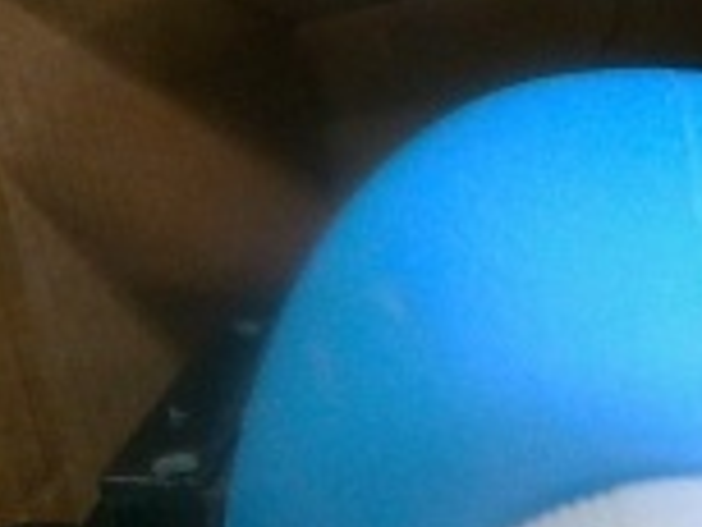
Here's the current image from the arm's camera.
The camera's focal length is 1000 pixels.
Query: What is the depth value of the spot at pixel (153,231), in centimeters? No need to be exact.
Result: 12 cm
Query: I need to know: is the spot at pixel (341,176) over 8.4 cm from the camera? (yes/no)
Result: yes
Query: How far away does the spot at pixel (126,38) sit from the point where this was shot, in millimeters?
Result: 119 mm
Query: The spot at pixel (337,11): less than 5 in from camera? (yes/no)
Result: no
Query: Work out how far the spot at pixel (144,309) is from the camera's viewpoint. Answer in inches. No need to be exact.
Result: 4 in
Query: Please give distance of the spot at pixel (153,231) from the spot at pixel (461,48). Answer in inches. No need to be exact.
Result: 4 in
